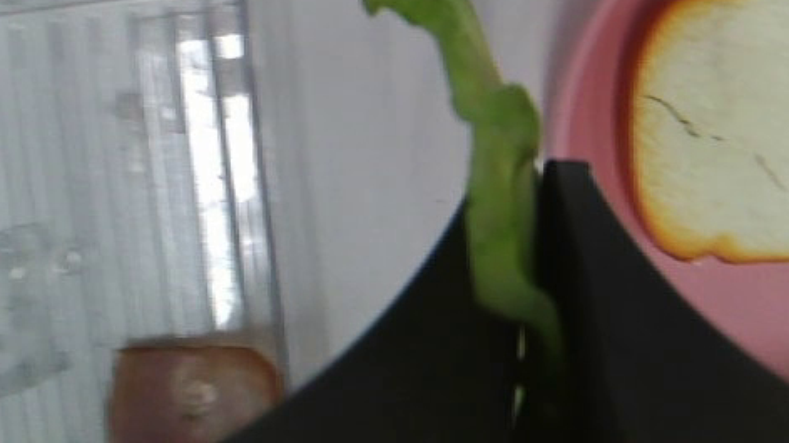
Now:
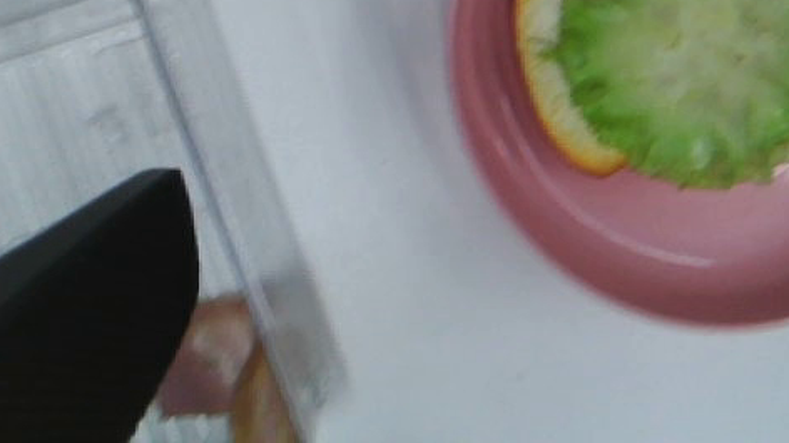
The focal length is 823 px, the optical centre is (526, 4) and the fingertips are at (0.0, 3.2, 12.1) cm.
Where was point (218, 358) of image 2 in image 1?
[205, 411]
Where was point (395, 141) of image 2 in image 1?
[462, 177]
